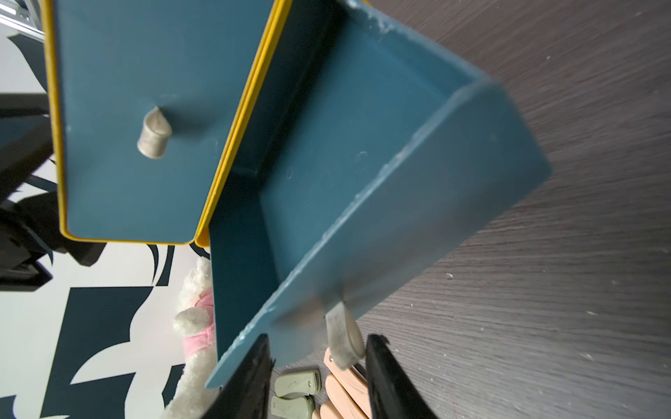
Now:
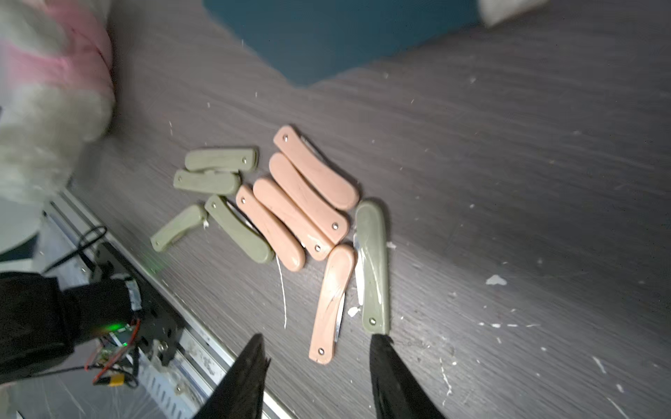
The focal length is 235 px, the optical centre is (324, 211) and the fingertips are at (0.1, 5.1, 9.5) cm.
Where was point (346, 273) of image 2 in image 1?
out of view
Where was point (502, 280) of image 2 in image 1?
out of view
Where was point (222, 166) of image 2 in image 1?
[297, 391]
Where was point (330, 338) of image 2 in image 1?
out of view
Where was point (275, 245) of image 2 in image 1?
out of view
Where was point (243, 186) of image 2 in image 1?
[315, 410]
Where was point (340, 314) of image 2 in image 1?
out of view
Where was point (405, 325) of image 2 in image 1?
out of view
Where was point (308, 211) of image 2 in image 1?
out of view
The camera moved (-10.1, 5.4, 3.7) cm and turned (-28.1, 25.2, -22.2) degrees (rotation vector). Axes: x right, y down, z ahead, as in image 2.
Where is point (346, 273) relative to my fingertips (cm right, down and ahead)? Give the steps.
In image 1: out of view, so can't triangulate
Estimated depth ~ 19.3 cm
Right of the camera ~ 1.8 cm
Down from the camera ~ 4.8 cm
From the fingertips = (right, down, depth) - fingertips = (1.8, 4.8, 19.3) - (0.1, 5.1, 9.5) = (1.7, -0.3, 9.8) cm
Is that point where the fingertips would close? no
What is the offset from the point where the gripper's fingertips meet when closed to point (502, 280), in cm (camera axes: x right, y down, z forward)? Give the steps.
In image 1: out of view, so can't triangulate
Estimated depth ~ 15.6 cm
Right of the camera ~ 11.9 cm
Down from the camera ~ 4.3 cm
From the fingertips = (right, down, depth) - fingertips = (11.9, 4.3, 15.6) - (0.1, 5.1, 9.5) = (11.8, -0.8, 6.1) cm
Is that point where the fingertips would close? no
